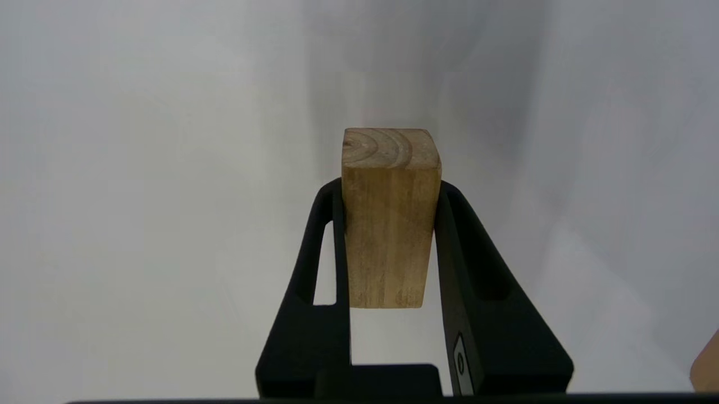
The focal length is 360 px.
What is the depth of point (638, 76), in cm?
13.8
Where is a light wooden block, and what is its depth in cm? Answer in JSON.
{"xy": [389, 224], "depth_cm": 11.2}
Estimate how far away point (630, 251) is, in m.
0.183
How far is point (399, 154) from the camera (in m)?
0.109
